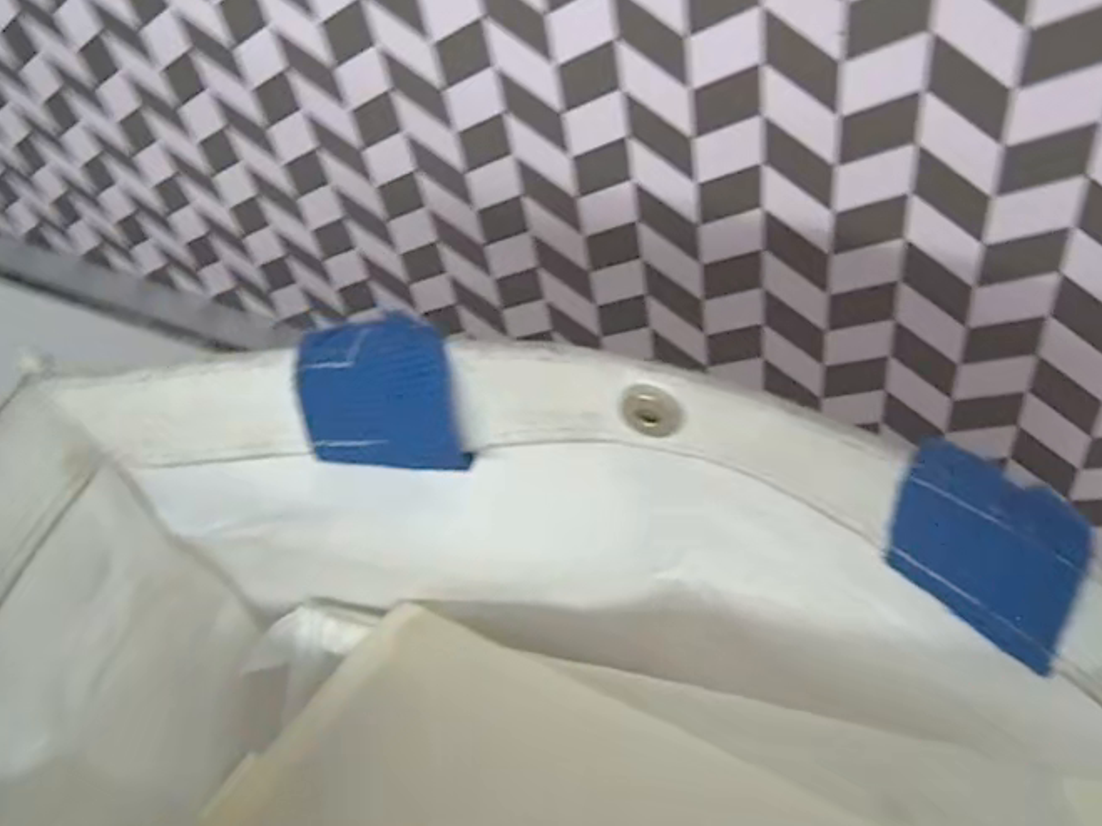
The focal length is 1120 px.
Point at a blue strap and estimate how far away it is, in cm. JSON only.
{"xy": [989, 542], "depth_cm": 23.5}
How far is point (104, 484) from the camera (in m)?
0.29
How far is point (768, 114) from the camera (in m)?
0.35
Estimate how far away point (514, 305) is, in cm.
48.1
